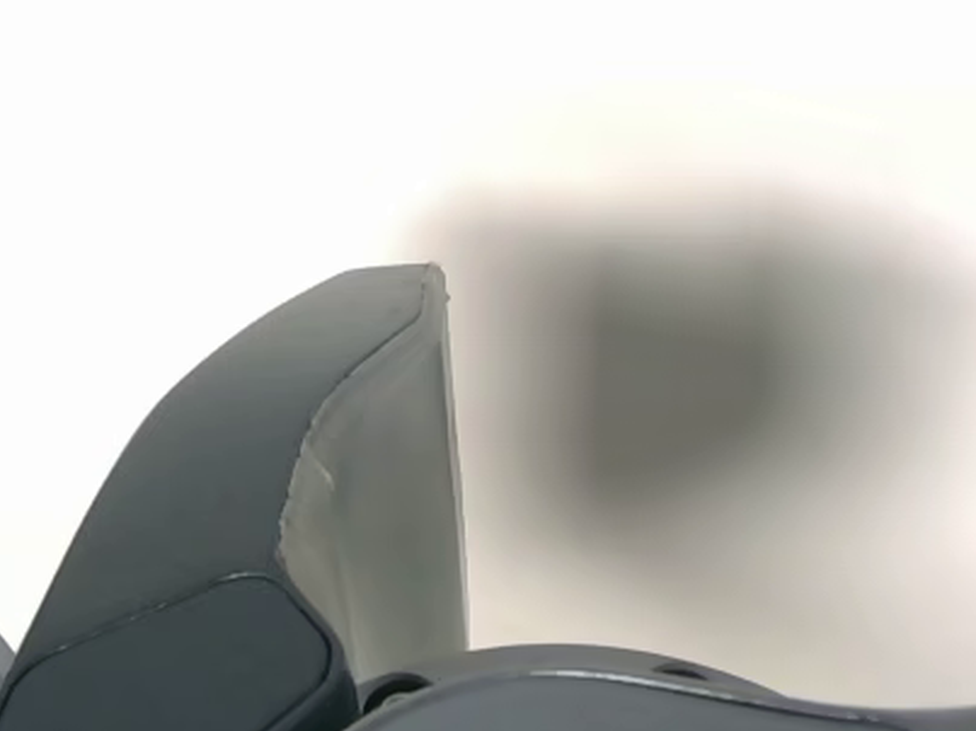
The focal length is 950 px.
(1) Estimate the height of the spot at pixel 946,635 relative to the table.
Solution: Its height is 0.0 cm.
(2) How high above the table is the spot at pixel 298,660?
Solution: Its height is 20.3 cm.
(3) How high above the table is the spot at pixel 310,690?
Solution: It's 20.5 cm up.
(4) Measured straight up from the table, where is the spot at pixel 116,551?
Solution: It's 19.3 cm up.
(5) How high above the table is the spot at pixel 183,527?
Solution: It's 19.1 cm up.
